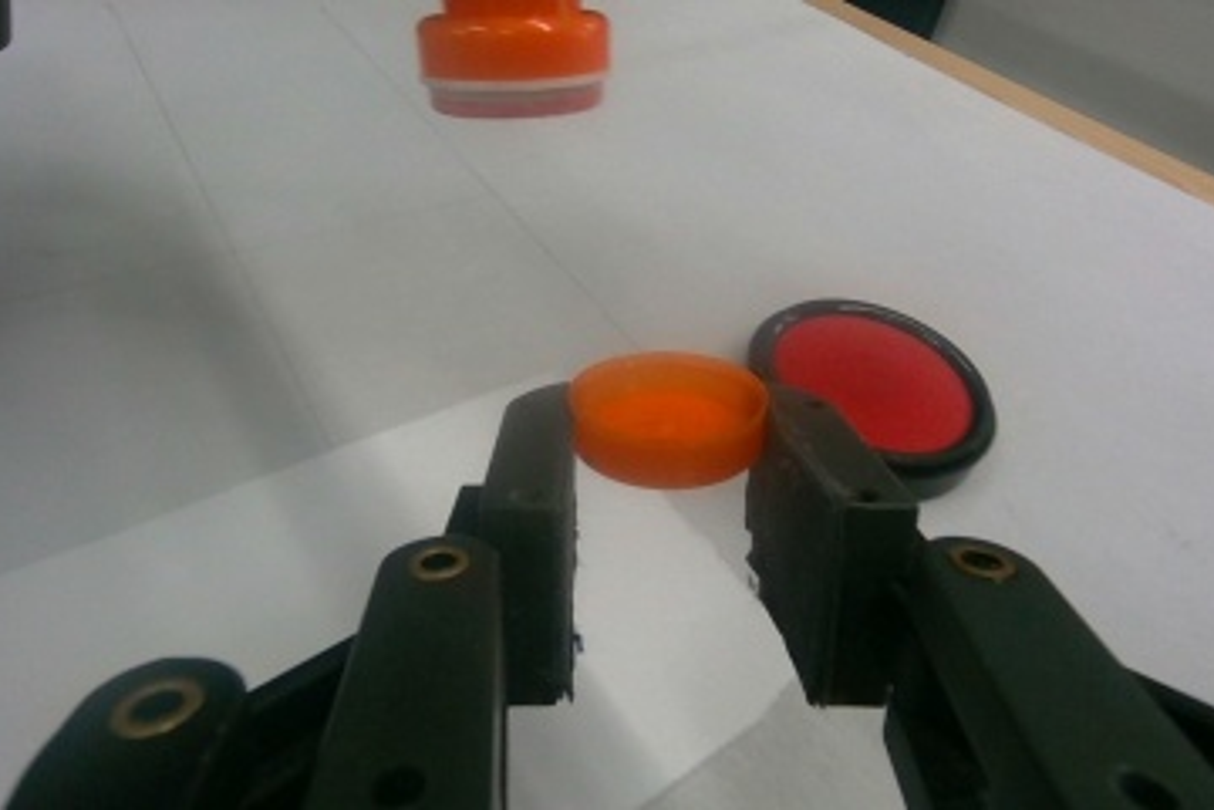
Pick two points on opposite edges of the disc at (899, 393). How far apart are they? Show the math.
Actual span ≈ 6.6 cm
Edges: (790, 308), (979, 456)
Span in pixels = sqrt((979 - 790)^2 + (456 - 308)^2) = 240 px
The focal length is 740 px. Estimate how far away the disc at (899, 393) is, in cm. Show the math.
Depth = focal length * actual span / span in pixels = 740 * 6.6 / 240 = 20.4 cm
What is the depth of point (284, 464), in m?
0.18
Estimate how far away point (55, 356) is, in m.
0.19
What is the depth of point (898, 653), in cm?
7.2
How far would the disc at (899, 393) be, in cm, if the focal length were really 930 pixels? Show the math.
Depth = focal length * actual span / span in pixels = 930 * 6.6 / 240 = 25.6 cm
